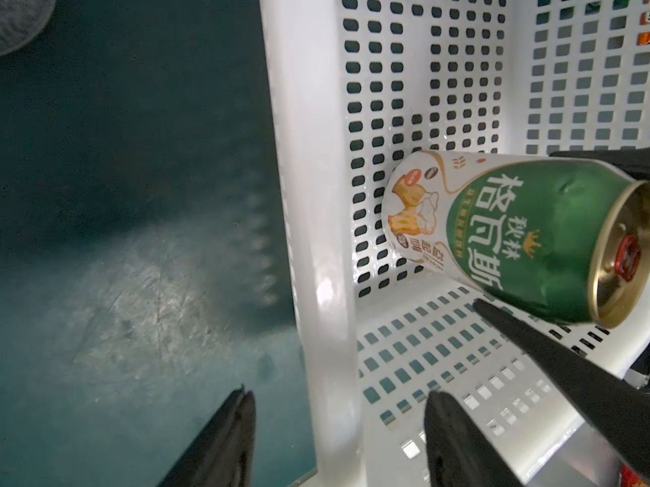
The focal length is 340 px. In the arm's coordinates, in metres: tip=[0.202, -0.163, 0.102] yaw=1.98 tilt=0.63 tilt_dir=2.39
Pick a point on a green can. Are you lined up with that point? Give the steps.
Green can: at (543, 230)
Spot straight below the gripper: (240, 293)
Gap right in the picture ≈ 0.081 m
Gap up in the picture ≈ 0.040 m
Picture right, in the arm's axes = (cos(yaw), sin(yaw)) = (cos(1.98), sin(1.98)) = (-0.398, 0.917)
Picture up, in the arm's axes = (-sin(yaw), cos(yaw)) = (-0.917, -0.398)
Move = gap right * picture right + gap up * picture up = 0.081 * (-0.398, 0.917) + 0.040 * (-0.917, -0.398) = (-0.069, 0.058) m
New position = tip + move = (0.202, -0.163) + (-0.069, 0.058) = (0.133, -0.105) m
Length of the move = sqrt((-0.069)^2 + 0.058^2) = 0.090 m
Lined up (within 0.02 m)? 0.090 >= 0.02, so no
